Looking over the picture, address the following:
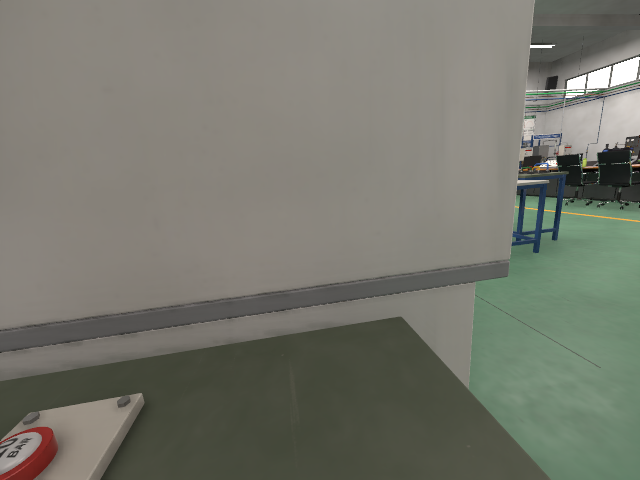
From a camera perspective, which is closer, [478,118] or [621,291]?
[478,118]

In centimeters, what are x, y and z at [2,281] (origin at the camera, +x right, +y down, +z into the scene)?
(-38.5, 5.0, 32.3)

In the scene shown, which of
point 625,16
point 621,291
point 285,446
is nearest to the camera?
point 285,446

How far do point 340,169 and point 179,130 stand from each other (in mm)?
203

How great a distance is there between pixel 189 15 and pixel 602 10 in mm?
12769

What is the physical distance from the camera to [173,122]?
0.32 meters

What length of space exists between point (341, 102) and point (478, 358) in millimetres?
1625

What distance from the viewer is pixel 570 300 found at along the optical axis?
6.466 feet

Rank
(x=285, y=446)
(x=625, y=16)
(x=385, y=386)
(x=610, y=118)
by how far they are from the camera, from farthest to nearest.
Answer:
(x=610, y=118)
(x=625, y=16)
(x=385, y=386)
(x=285, y=446)

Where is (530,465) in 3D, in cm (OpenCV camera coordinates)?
(13.4, 14.4, 17.0)

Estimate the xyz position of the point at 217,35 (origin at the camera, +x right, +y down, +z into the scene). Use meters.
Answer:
(-0.117, -0.233, 0.304)

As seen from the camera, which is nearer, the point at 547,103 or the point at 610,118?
the point at 610,118

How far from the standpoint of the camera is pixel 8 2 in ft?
0.88

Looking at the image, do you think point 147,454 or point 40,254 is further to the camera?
point 40,254

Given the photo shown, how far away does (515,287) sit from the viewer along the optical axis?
2238 mm

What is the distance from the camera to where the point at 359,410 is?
0.717 feet

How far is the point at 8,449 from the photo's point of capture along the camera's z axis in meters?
0.17

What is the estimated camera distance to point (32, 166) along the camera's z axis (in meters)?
0.30

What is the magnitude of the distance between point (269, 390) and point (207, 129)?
0.30m

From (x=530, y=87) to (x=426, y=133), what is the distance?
15751mm

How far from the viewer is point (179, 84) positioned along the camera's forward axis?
1.011 ft

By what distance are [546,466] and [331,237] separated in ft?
4.04

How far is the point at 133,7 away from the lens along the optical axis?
0.938 ft
